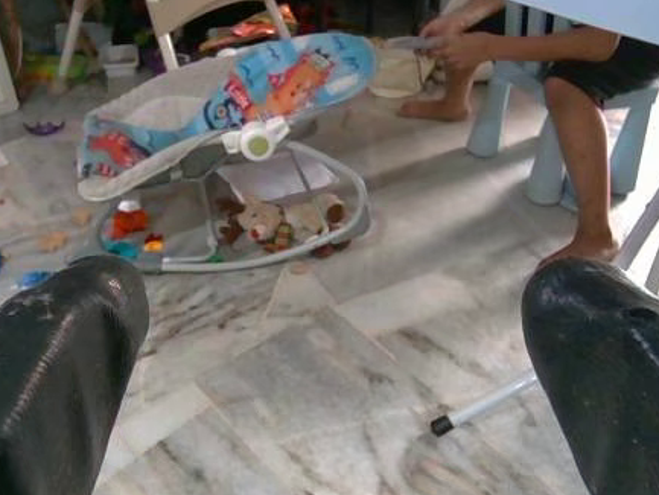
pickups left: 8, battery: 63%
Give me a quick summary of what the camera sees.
A baby rocker with toys around it sits on a marble-look floor, with a barefoot person seated on a light blue plastic seat nearby and two black gripper fingers in the foreground.
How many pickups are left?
8 pickups
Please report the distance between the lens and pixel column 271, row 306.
~1.22 m
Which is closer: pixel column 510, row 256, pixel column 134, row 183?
Pixel column 134, row 183
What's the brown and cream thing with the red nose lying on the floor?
It's a stuffed animal toy.
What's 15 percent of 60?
15 percent of 60 is 9.
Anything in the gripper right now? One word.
Nothing
